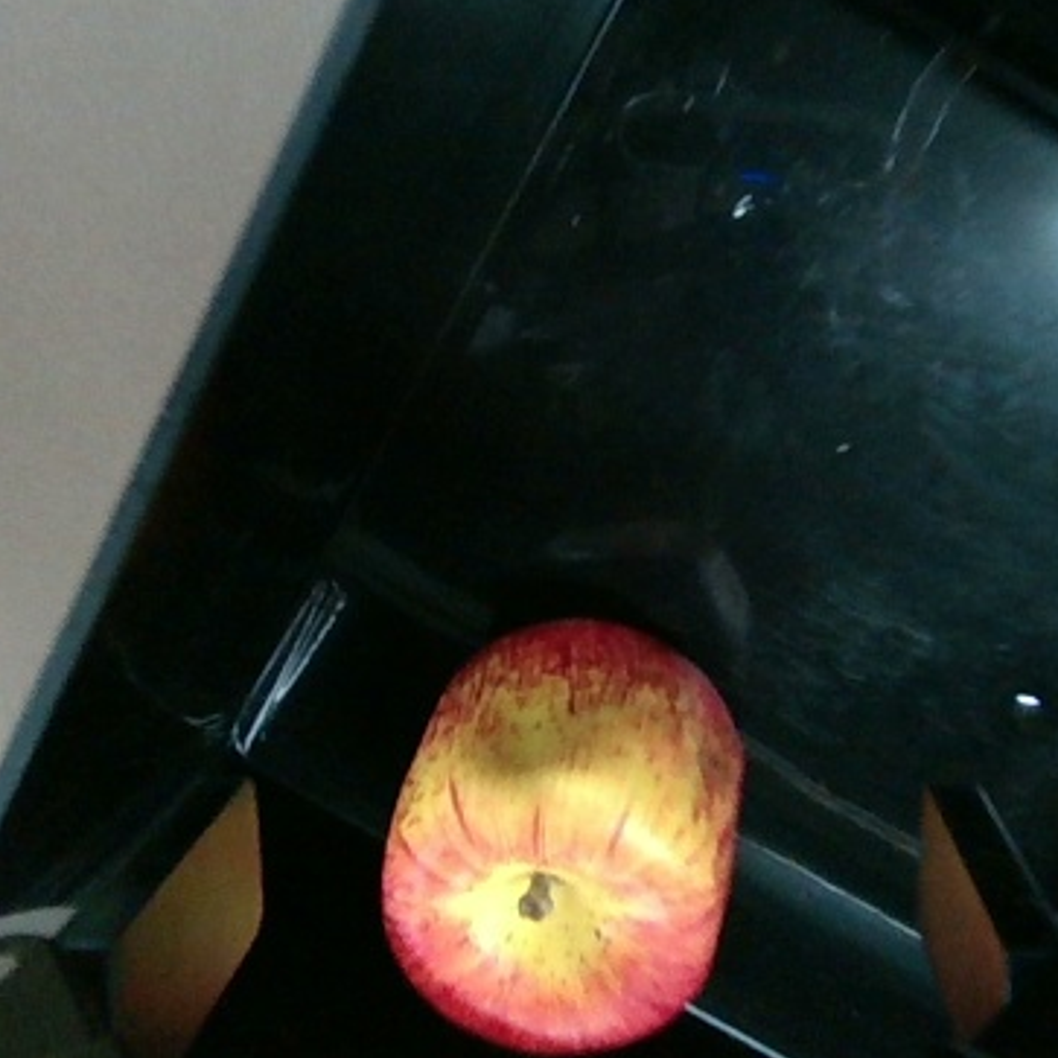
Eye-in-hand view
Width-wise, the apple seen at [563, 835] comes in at 6.1 cm.
